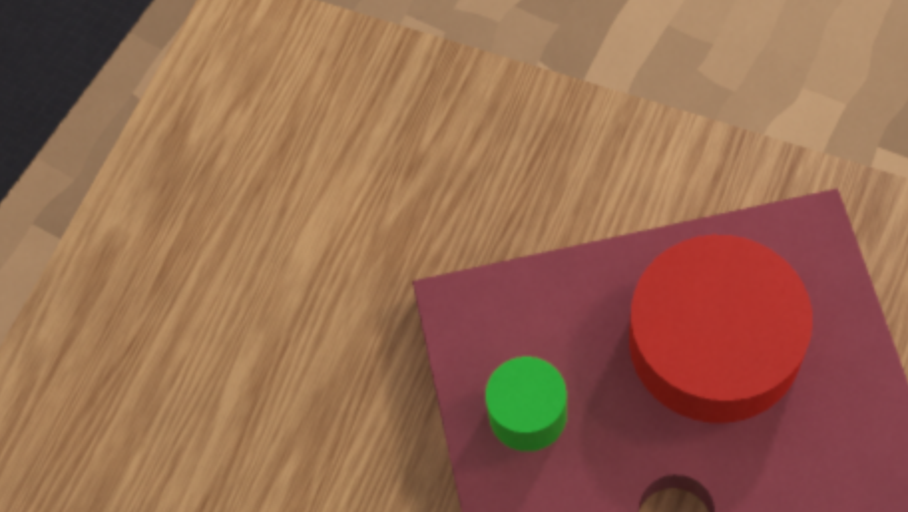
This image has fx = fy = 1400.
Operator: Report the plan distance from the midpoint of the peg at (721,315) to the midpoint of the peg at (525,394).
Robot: 64 mm
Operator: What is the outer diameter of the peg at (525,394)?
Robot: 24 mm
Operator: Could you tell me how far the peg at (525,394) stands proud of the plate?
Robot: 18 mm
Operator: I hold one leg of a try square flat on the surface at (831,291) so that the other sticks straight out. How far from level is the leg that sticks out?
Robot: 90 degrees
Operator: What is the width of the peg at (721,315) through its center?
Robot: 55 mm
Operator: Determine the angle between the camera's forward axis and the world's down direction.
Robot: 27 degrees
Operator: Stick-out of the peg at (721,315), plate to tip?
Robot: 20 mm
